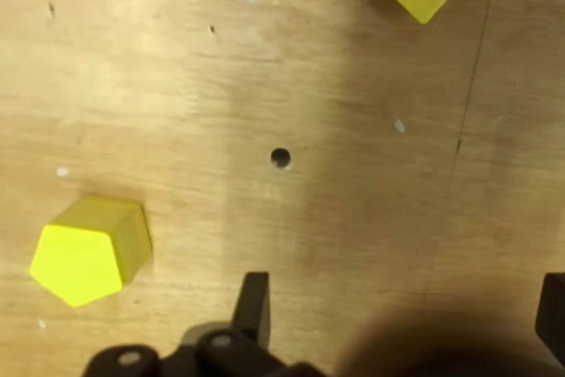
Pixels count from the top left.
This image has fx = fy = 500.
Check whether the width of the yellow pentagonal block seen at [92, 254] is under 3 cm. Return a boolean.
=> false
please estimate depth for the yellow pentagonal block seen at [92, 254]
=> It's 20.7 cm away.
